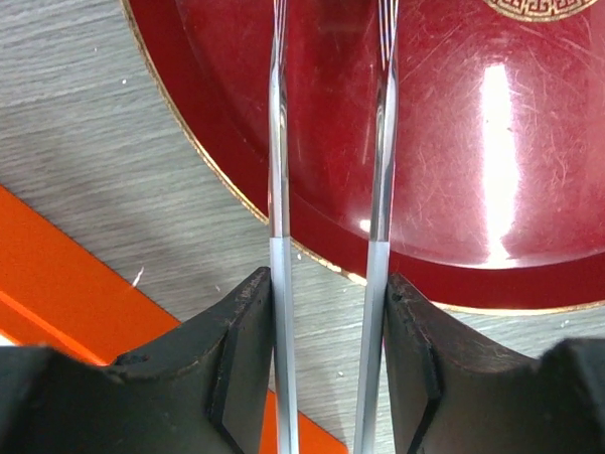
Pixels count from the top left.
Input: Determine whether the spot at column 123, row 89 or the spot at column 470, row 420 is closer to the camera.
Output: The spot at column 470, row 420 sits closer.
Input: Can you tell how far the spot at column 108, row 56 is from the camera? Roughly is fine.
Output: That's 18cm.
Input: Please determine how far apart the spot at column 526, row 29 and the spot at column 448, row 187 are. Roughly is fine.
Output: approx 7cm
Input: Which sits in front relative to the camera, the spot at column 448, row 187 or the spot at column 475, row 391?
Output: It looks like the spot at column 475, row 391 is nearer.
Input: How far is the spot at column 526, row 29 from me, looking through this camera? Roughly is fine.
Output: The camera is 16cm from the spot at column 526, row 29.
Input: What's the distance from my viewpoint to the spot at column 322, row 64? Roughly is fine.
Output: About 17cm.
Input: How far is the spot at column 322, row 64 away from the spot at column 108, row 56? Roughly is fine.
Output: I'd say 9cm.
